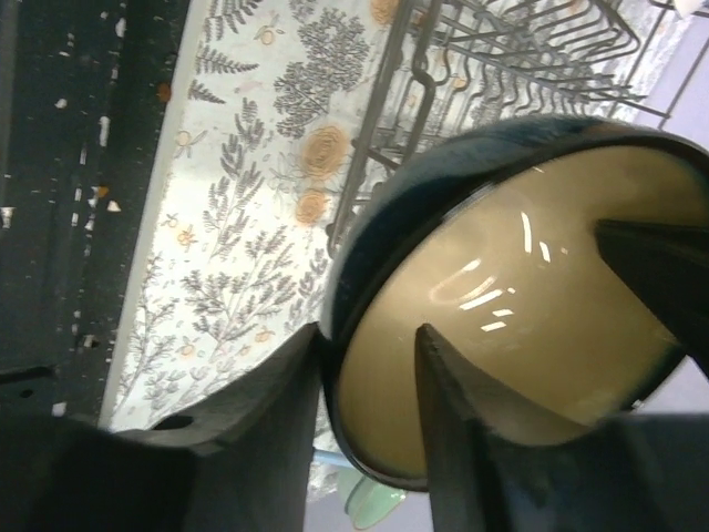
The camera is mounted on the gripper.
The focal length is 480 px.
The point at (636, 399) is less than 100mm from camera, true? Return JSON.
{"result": false}
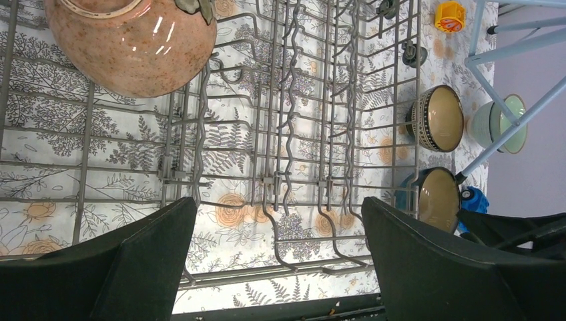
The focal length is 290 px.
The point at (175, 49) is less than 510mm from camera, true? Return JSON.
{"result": true}
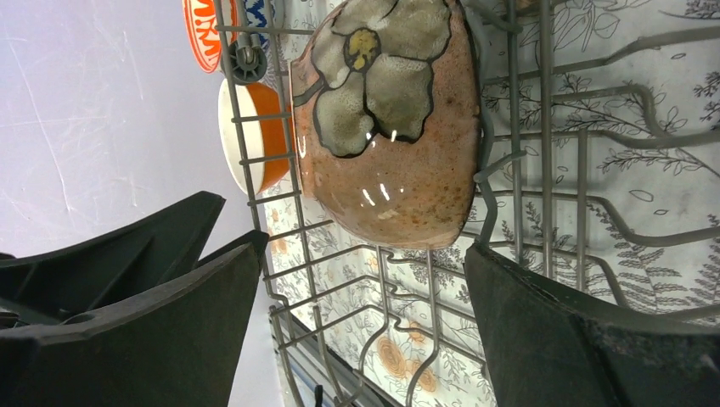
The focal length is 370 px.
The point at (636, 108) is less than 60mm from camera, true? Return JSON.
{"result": false}
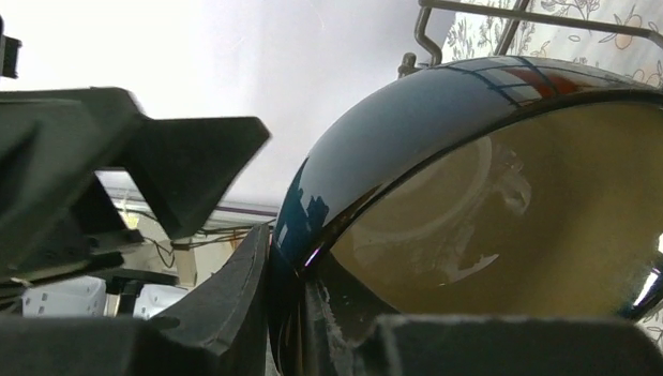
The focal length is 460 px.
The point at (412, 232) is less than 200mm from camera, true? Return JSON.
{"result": true}
